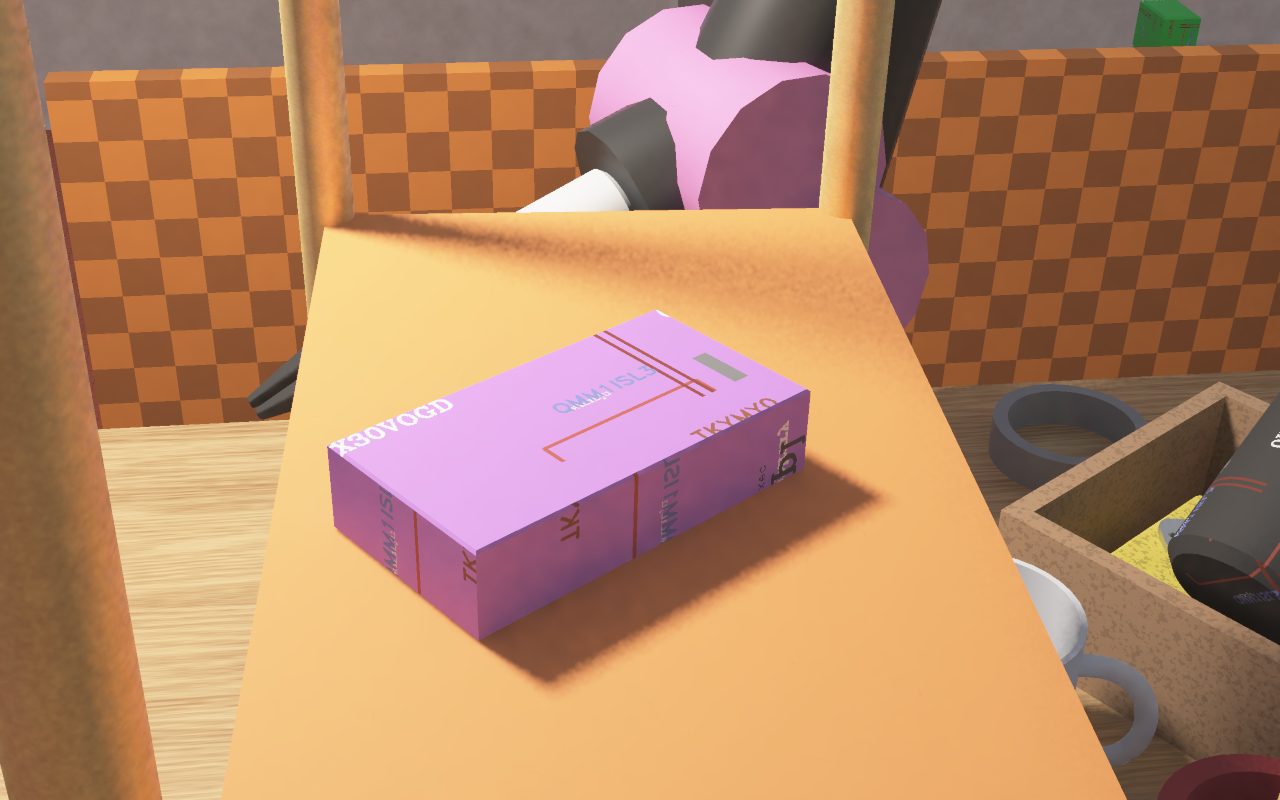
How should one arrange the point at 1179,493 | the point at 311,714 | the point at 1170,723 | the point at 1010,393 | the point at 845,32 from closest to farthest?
the point at 311,714 < the point at 845,32 < the point at 1170,723 < the point at 1179,493 < the point at 1010,393

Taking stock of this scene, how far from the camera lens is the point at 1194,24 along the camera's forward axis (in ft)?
10.144

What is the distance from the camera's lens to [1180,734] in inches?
30.20

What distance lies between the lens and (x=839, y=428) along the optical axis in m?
0.484

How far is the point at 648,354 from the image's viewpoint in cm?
46.4

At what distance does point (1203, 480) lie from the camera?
93.6cm

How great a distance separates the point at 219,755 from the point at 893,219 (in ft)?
1.366

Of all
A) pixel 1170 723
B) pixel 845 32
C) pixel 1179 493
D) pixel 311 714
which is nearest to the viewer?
pixel 311 714

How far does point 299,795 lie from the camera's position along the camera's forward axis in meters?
0.350

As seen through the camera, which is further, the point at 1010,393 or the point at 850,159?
the point at 1010,393

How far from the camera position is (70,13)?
316.3cm

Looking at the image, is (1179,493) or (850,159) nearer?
(850,159)

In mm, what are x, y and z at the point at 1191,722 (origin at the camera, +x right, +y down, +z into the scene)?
(258, 151, 760)

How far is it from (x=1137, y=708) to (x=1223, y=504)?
4.04 inches

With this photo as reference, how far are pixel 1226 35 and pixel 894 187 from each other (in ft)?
9.837

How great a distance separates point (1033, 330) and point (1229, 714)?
518 millimetres

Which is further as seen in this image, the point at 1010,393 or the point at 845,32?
the point at 1010,393

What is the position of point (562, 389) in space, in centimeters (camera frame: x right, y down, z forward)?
(-2.1, -0.3, 44.6)

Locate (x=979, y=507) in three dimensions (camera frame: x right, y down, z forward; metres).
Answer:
(0.094, 0.030, 0.450)

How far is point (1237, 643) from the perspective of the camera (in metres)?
0.725

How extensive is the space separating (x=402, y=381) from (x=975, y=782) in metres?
0.224

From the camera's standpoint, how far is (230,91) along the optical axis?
1.041 m

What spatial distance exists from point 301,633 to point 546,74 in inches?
28.39
